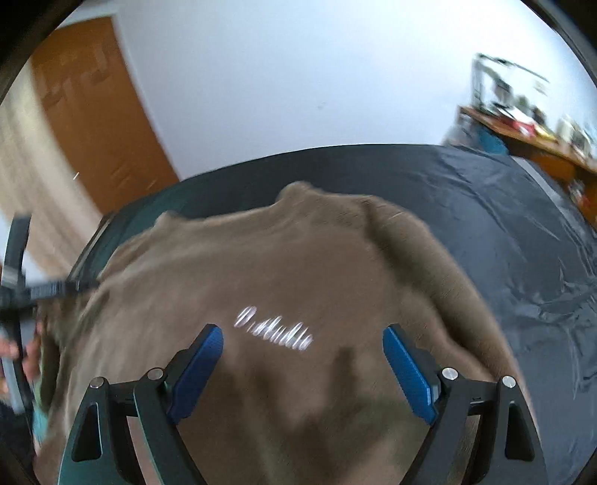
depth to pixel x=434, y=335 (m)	0.134
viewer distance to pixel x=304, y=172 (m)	0.351
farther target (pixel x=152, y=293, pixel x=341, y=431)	pixel x=152, y=293
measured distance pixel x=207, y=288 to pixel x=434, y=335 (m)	0.203
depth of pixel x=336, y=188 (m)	0.302
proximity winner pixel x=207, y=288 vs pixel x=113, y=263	pixel x=207, y=288
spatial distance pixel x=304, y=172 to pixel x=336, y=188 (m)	0.078
